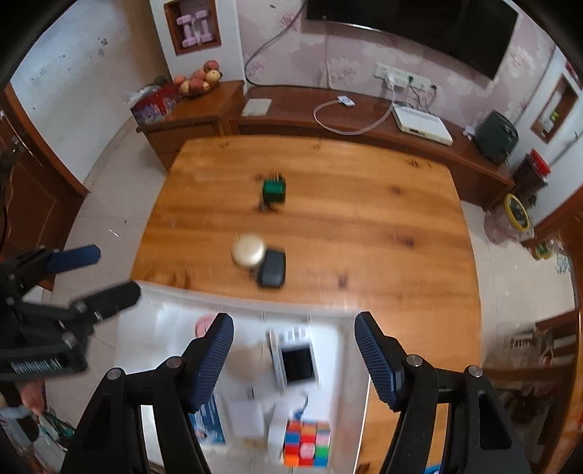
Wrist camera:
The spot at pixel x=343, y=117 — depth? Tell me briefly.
Approximately 0.909 m.
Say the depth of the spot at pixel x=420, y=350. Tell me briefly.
About 0.280 m from the camera.
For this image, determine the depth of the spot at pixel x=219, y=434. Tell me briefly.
Somewhere near 0.207 m.
